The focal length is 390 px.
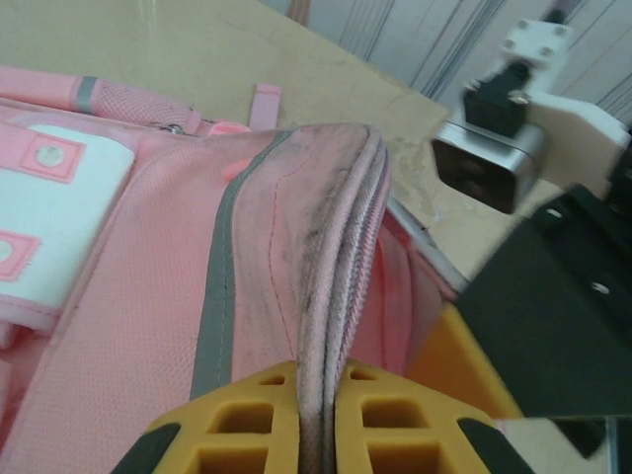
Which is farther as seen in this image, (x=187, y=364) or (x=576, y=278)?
(x=187, y=364)

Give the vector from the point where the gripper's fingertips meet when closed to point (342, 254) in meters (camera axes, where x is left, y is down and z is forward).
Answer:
(-0.005, -0.031, -0.008)

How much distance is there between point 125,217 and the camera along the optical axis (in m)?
0.20

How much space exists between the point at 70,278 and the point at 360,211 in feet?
0.53

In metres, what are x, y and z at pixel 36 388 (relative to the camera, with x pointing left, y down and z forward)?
(0.115, 0.063, 0.159)

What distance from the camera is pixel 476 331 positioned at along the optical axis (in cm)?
10.6

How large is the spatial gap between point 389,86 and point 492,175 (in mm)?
392

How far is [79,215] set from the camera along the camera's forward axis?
0.20m

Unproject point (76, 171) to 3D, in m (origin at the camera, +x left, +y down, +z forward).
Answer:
(0.129, -0.036, 0.209)

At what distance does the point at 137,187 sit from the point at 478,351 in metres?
0.19

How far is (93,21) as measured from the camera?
0.40 metres

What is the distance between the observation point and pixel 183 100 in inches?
14.79

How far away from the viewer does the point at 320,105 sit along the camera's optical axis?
0.43 meters

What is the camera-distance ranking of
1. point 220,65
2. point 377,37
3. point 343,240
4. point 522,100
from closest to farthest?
point 343,240
point 522,100
point 220,65
point 377,37

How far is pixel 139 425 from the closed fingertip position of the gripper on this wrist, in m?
0.10

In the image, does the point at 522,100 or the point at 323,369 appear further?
the point at 522,100

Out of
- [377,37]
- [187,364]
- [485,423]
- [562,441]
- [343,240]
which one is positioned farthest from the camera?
[377,37]

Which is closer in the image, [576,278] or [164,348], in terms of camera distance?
[576,278]

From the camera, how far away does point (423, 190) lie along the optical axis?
408 millimetres

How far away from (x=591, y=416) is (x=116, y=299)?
0.588ft

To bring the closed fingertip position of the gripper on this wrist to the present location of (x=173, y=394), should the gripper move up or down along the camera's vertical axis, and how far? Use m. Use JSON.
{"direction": "down", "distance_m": 0.030}

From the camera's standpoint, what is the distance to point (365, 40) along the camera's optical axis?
21.54 inches

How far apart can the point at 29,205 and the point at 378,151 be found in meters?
0.18

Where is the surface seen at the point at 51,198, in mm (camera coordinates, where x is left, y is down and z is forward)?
(134, -20, 198)

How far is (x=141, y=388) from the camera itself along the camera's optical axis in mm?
158

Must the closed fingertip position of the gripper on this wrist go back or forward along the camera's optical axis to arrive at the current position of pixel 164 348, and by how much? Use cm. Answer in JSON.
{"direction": "forward", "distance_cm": 7.4}

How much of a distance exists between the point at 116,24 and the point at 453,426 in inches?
19.03
